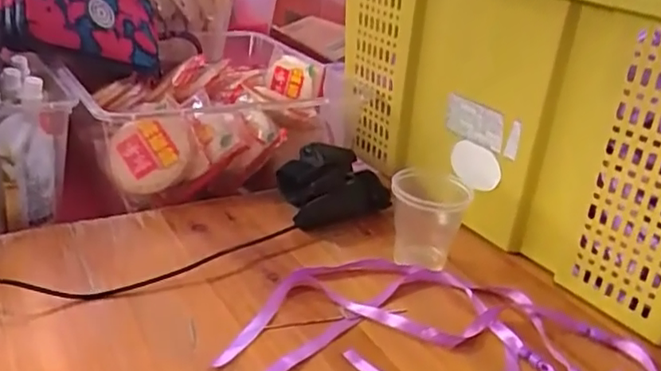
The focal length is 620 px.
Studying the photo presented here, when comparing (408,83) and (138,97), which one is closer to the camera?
(408,83)

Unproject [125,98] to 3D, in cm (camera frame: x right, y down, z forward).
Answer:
(-25.0, -10.6, 75.3)

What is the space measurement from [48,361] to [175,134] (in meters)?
0.267

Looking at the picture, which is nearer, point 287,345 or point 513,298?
point 287,345

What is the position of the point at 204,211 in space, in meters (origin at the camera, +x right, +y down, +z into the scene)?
(-0.121, 0.025, 0.592)

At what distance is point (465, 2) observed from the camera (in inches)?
23.74

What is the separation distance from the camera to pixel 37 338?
1.386 ft

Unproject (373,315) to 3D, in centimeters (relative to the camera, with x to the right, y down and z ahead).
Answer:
(3.3, 9.9, 47.1)

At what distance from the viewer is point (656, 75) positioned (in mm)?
437

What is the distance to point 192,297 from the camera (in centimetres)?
48.1

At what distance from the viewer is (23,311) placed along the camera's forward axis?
1.436ft

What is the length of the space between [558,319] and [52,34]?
0.584m

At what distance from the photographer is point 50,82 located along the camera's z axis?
0.619 metres

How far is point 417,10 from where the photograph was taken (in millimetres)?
626

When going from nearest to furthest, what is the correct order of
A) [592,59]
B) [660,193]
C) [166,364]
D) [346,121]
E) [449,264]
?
[166,364], [660,193], [592,59], [449,264], [346,121]

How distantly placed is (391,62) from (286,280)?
303 millimetres

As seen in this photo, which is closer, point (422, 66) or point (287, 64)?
point (422, 66)

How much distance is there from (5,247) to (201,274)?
6.50 inches

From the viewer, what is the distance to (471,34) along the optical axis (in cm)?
62.4

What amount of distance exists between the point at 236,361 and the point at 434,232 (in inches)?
8.90

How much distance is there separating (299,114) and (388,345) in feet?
1.038

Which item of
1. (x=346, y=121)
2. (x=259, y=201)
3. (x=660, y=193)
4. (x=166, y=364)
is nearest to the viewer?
(x=166, y=364)

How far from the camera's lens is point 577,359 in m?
0.454
